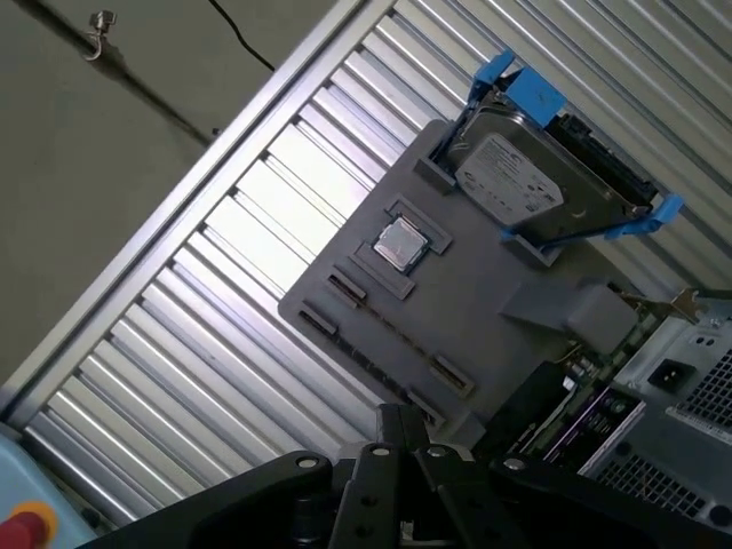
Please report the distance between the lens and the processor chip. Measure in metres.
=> The distance between the lens and the processor chip is 0.356 m.
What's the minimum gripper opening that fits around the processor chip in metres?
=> The processor chip measures 0.034 m across.
